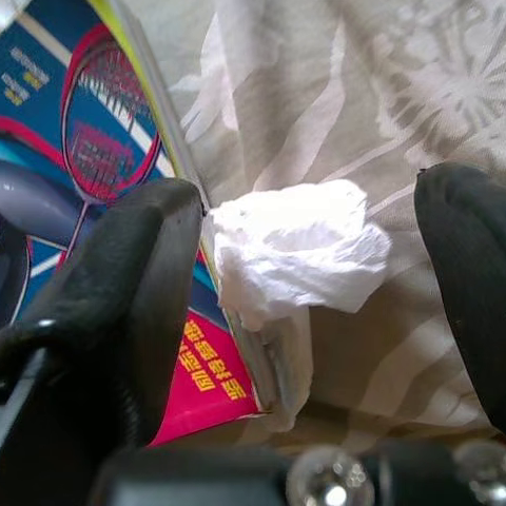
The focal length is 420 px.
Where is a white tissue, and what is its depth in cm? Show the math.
Location: (295, 247)
Edge pixels: (216, 269), (387, 236)
Span in pixels = sqrt((387 - 216)^2 + (269 - 236)^2) = 174 px
Actual span ≈ 4.4 cm
Depth = focal length * actual span / span in pixels = 420 * 4.4 / 174 = 10.6 cm
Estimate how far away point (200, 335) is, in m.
0.13
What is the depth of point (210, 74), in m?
0.14
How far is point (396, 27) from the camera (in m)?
0.12
